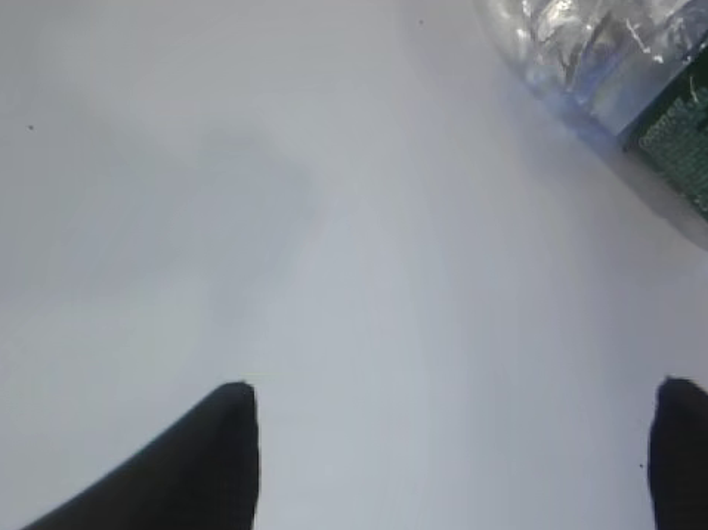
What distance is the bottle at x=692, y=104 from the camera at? The z-distance from the camera to the bottle at x=692, y=104 is 23.3 cm.
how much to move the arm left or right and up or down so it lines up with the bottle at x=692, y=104 For a straight-on approach to the bottle at x=692, y=104, shift the end effector 7.8 cm right and 3.0 cm up.
